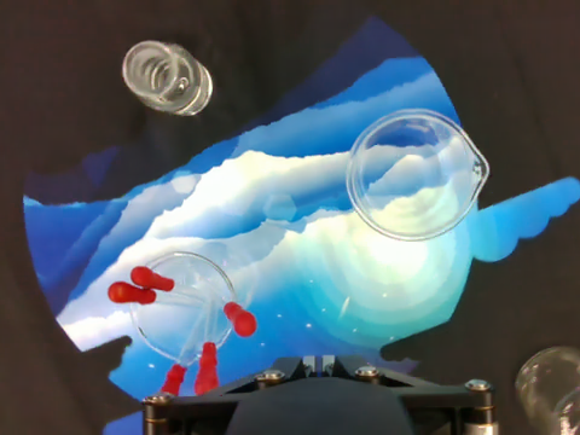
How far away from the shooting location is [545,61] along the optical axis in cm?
40.1

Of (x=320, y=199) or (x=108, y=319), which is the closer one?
(x=320, y=199)

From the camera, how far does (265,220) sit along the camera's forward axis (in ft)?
1.441

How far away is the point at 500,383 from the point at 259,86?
30.3cm

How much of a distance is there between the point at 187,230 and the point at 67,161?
0.113 meters

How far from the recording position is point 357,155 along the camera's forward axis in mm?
425

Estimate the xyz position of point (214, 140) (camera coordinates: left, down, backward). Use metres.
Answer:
(0.060, -0.061, -0.439)

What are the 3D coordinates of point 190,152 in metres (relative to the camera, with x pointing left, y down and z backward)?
(0.079, -0.052, -0.443)

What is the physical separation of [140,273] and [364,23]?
9.70 inches

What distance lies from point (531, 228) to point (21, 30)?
431 mm

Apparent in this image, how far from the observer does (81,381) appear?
474 millimetres

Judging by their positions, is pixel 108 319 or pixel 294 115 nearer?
pixel 294 115

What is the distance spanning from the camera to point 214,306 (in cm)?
45.2

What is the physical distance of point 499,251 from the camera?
0.416 metres

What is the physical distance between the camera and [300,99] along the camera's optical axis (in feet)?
1.402

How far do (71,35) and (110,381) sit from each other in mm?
284

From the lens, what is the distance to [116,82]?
0.445 meters

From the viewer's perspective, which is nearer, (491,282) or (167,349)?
(491,282)

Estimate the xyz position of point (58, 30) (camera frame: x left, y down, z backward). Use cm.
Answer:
(18.2, -14.7, -44.8)

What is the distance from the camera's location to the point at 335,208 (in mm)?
431

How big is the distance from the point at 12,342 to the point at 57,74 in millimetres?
227
